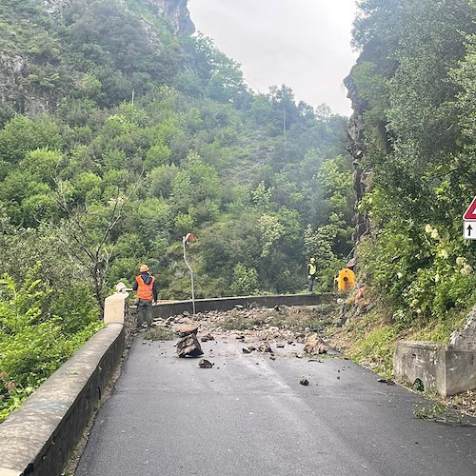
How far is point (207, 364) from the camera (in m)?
11.750
